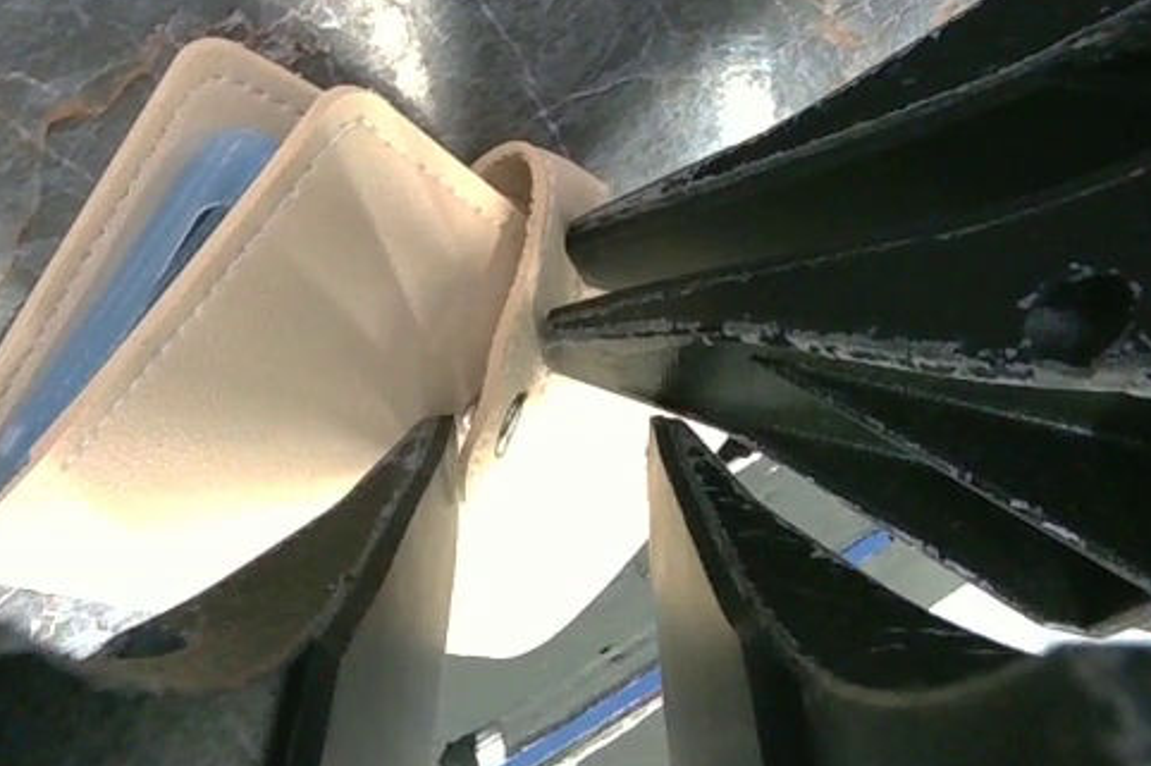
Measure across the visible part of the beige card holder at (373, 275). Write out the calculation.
Actual size ≈ 8.8 cm
Edges: (31, 298), (641, 411)
Apparent size = √((641 − 31)² + (411 − 298)²) = 620 px
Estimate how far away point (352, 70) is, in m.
0.128
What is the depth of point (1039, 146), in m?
0.102
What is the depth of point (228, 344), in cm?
12.2
